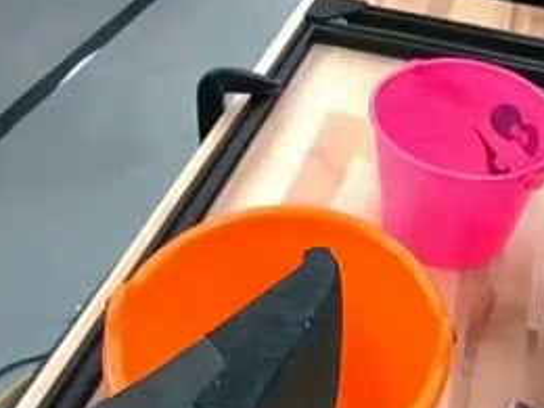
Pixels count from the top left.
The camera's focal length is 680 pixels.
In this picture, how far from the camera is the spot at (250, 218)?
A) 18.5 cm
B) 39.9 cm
B
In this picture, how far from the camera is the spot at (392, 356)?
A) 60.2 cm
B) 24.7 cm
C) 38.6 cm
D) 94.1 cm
C
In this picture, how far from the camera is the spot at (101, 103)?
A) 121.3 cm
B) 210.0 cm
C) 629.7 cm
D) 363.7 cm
B
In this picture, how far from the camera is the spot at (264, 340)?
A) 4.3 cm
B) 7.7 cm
B
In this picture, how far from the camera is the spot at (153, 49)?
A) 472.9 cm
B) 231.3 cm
B
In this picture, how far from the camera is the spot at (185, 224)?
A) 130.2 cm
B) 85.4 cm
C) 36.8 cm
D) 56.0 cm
D
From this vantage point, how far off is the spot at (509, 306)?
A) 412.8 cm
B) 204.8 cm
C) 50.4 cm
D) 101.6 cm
C
